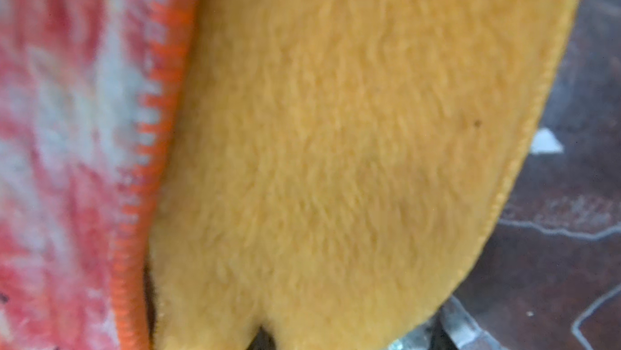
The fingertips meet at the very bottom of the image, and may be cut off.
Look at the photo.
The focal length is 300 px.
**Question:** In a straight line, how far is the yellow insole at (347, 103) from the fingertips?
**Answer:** 7.2 centimetres

